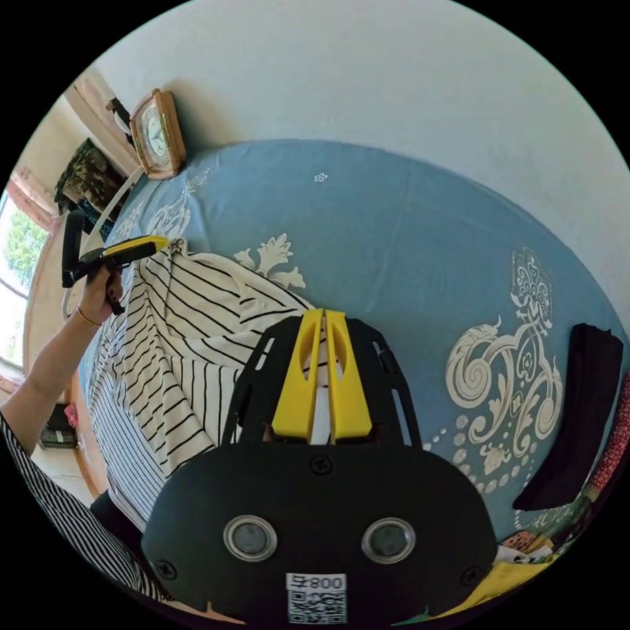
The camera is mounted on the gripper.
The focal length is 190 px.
What's the range from the camera to pixel column 267, row 320? Use metres. No need to be exact. Answer in a sentence.
The depth of pixel column 267, row 320 is 0.27 m.
Tell which is farther away: pixel column 410, row 246 or pixel column 466, row 426. Answer in a sentence.
Comparing pixel column 466, row 426 and pixel column 410, row 246, the more distant object is pixel column 410, row 246.
Relative to the camera, is pixel column 455, row 441 farther off than pixel column 468, row 283? Answer yes or no.
no
I want to know how far pixel column 412, row 235 is from the camera. Use metres. No need to be exact. Answer in a sentence.
The depth of pixel column 412, row 235 is 0.25 m.
Estimate depth: pixel column 466, row 207. Use metres. No need to be exact. Answer in a sentence.
In this image, the depth of pixel column 466, row 207 is roughly 0.24 m.
